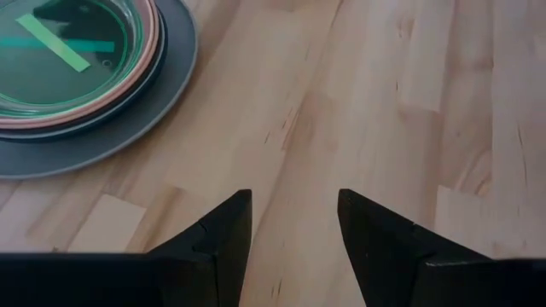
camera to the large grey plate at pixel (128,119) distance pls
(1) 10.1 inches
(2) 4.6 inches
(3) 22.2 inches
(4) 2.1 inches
1
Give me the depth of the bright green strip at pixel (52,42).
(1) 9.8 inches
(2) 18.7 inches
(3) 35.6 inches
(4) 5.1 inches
1
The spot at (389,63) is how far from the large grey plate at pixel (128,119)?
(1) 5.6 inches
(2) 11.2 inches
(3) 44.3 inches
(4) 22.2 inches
2
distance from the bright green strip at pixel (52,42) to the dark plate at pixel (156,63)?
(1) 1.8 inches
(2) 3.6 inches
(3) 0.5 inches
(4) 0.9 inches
2
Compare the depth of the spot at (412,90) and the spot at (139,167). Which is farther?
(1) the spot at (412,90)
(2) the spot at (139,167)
1
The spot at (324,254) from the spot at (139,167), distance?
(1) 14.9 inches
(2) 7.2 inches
2
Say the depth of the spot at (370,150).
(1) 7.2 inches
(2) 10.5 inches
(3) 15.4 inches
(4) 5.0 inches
2
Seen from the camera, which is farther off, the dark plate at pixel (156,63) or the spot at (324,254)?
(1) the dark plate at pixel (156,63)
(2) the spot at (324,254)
1
